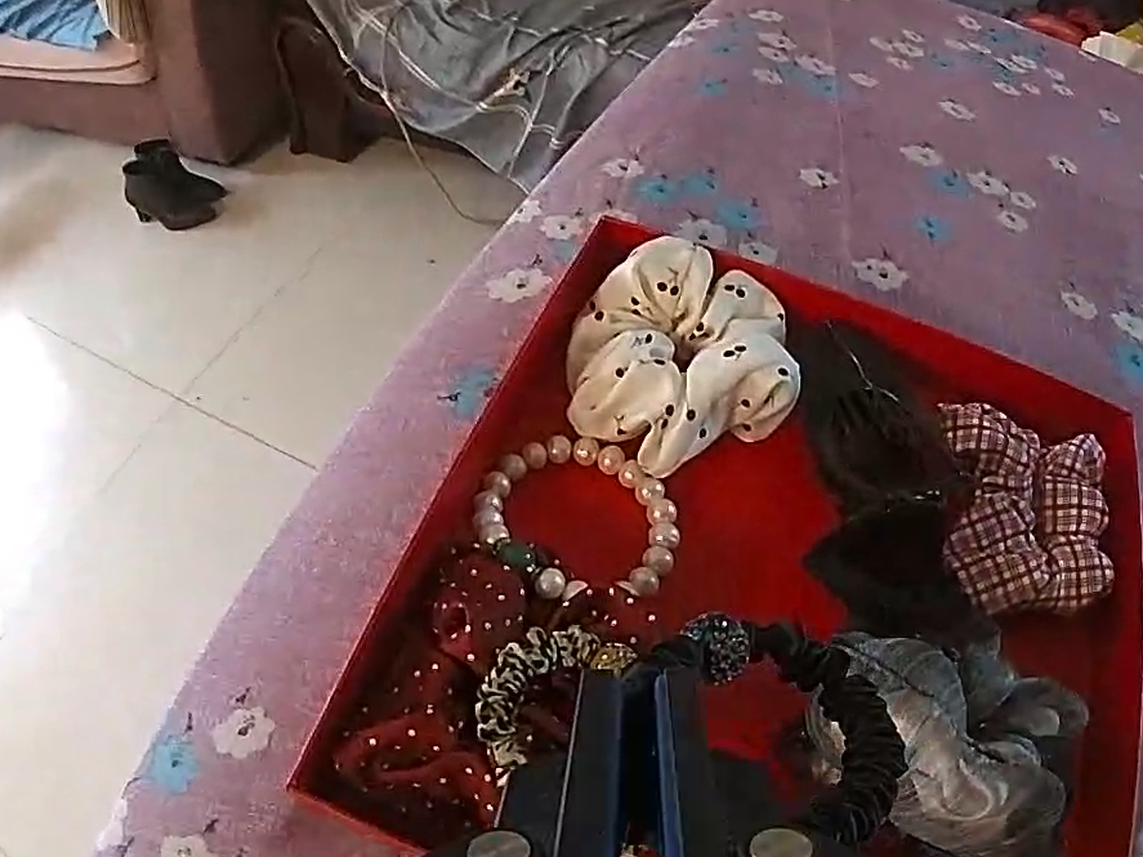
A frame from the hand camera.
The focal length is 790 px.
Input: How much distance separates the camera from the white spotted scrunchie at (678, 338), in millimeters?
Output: Approximately 288 millimeters.
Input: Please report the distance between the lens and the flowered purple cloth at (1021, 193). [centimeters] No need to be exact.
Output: The depth is 42 centimeters.
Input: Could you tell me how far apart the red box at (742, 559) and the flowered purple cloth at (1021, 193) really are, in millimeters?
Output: The distance is about 325 millimeters.
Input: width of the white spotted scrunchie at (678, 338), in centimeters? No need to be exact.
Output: I'd estimate 8 centimeters.
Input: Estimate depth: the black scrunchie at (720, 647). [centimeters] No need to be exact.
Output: 14 centimeters from the camera.
